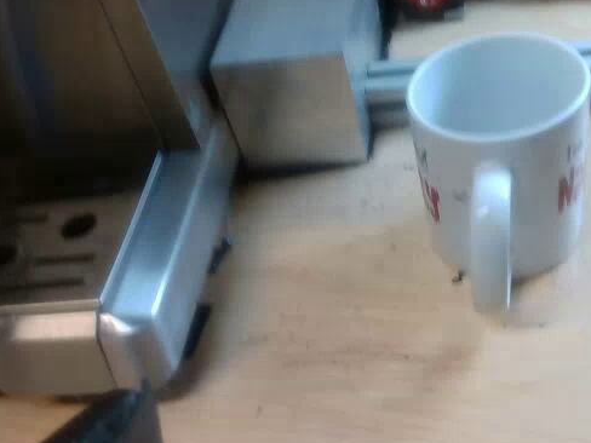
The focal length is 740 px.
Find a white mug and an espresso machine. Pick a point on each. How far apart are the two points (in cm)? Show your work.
White mug: pixel (498, 103), depth ≈ 38.0 cm
Espresso machine: pixel (107, 142), depth ≈ 40.8 cm
Offset across the image ≈ 21.0 cm
Depth offset = 40.8 - 38.0 = 2.8 cm
Total distance = √(offset across the image² + depth offset²) = √(21.0² + 2.8²) = 21.2 cm
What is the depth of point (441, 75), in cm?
36.1
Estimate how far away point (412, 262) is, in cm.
40.0
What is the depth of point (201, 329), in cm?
39.3
